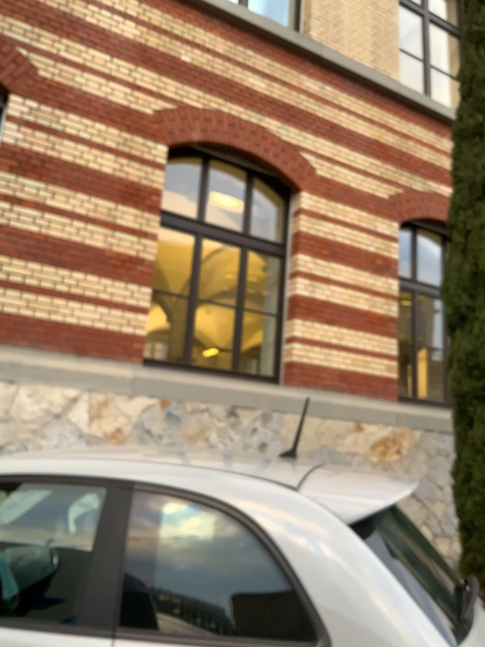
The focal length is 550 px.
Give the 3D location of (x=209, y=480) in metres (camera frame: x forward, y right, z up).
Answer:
(1.57, -0.09, -0.47)

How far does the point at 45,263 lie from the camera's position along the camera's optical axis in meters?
4.93

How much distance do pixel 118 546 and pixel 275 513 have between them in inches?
17.2

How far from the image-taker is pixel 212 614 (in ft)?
7.11

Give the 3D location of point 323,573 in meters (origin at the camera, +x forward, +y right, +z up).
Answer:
(1.35, 0.20, -0.63)

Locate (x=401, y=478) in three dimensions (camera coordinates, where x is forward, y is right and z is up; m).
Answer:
(1.65, 0.48, -0.49)

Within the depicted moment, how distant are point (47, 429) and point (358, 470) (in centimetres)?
352

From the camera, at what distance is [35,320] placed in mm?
4762

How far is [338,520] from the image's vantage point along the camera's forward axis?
145 cm

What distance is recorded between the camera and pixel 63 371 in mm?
4738

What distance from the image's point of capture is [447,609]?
4.99 ft

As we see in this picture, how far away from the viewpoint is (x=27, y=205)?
498 centimetres

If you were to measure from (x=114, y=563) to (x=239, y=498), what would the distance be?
38 centimetres

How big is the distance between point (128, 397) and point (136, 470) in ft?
11.3

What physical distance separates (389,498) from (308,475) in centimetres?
23

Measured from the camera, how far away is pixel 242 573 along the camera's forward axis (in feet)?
6.98

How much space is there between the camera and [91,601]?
1431 millimetres
